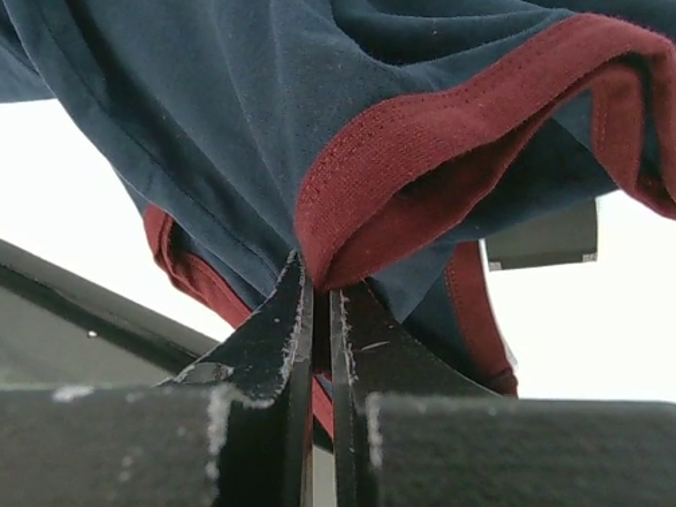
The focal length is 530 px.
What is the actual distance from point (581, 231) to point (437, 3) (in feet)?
0.337

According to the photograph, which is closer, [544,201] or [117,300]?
[544,201]

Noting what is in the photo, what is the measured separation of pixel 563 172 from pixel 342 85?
84 mm

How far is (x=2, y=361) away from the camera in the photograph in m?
0.375

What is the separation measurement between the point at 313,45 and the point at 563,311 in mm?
145

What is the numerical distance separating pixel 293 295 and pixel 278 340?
0.095 feet

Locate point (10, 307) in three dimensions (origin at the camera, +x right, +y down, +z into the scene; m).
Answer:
(-0.232, 0.038, 0.358)

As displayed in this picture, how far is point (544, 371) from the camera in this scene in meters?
0.226

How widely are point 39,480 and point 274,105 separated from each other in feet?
0.512

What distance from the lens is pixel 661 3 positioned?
166 mm

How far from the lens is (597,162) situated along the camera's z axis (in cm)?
17.8

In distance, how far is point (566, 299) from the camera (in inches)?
8.43

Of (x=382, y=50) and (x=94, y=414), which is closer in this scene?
(x=94, y=414)

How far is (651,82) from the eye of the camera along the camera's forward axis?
154 millimetres

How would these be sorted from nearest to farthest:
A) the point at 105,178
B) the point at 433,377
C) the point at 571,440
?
1. the point at 571,440
2. the point at 433,377
3. the point at 105,178

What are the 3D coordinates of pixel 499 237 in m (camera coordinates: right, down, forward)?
(0.067, -0.007, 0.212)

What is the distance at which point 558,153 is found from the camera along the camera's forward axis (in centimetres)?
17.9

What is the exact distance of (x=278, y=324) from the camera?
0.098 m

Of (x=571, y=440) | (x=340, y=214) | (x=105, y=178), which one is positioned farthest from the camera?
(x=105, y=178)

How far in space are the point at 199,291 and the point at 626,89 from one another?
219mm

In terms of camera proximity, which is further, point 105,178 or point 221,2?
point 105,178

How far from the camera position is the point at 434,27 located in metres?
0.177

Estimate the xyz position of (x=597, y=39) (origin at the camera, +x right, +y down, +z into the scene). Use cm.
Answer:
(7.3, -6.0, 14.5)
